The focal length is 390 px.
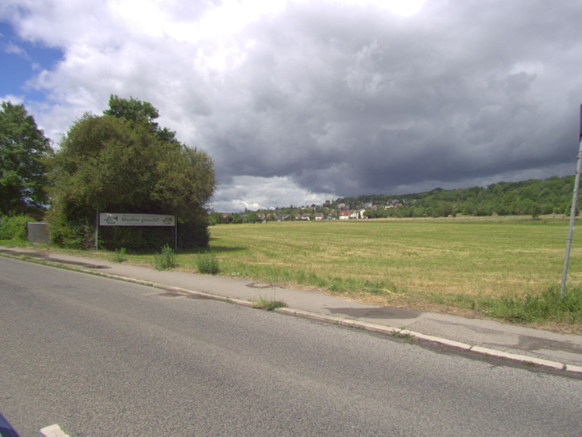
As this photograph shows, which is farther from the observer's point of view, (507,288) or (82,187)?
(82,187)

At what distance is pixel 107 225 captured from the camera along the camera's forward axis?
2269cm

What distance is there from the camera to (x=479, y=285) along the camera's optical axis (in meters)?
9.60

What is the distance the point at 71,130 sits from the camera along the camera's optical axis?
24275 mm

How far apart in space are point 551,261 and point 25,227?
35598 mm

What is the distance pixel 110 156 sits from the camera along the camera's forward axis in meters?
21.0

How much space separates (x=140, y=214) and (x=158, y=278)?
46.2 ft

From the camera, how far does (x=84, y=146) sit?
2255 centimetres

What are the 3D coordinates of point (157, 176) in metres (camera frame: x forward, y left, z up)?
(24.23, 8.30, 2.52)

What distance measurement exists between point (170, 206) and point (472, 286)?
19262 mm

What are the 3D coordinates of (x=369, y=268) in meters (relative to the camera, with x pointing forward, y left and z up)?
(13.26, -2.66, -1.66)

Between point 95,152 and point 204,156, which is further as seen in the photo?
point 204,156

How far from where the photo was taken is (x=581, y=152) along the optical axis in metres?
6.38

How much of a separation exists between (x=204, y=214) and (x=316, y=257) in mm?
8408

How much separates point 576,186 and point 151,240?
2324cm

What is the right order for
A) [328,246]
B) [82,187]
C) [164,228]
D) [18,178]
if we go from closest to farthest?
[82,187], [164,228], [328,246], [18,178]

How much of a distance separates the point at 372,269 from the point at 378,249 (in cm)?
1602

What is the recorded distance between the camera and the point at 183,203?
2391 centimetres

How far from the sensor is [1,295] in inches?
344

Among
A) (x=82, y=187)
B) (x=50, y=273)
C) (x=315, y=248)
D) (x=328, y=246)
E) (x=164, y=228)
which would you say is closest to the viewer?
(x=50, y=273)

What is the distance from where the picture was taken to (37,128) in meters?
43.5

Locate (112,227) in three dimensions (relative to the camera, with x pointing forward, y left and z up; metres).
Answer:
(23.04, 10.51, -0.53)

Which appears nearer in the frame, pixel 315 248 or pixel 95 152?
pixel 95 152
